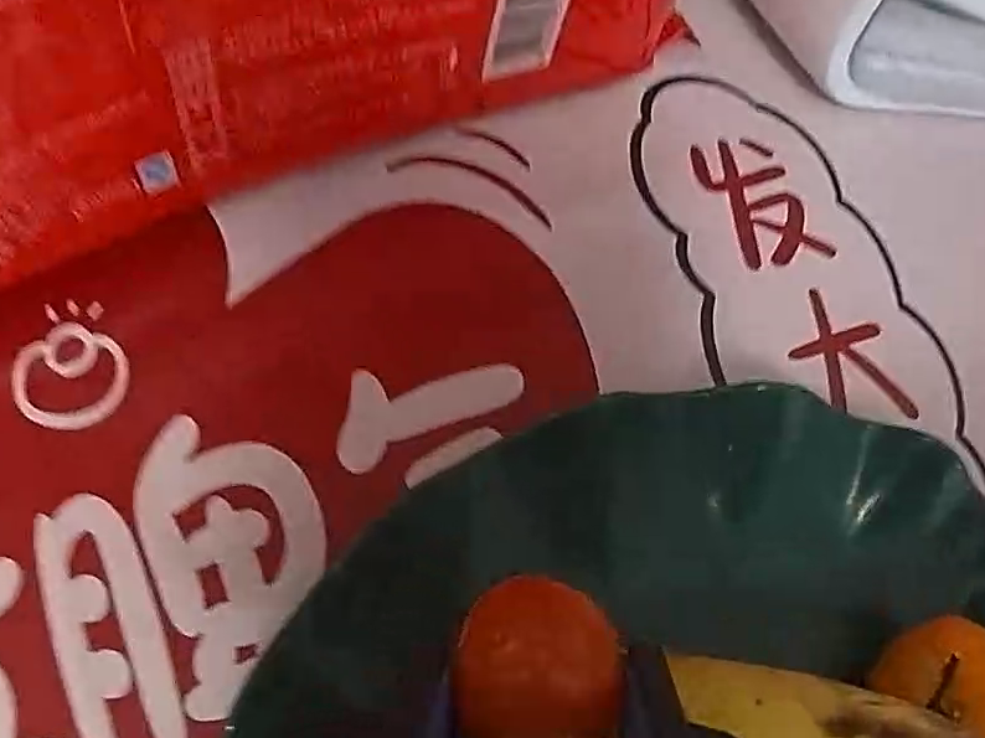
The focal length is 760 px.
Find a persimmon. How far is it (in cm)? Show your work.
Location: (537, 664)
Opposite edges: (452, 668), (623, 668)
Size in pixels = 623 - 452 = 171 px
Actual size ≈ 2.5 cm
Distance = focal length × actual size / size in pixels = 760 × 2.5 / 171 = 11.1 cm
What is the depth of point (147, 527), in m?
0.162
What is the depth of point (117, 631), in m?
0.154
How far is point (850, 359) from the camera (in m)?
0.210
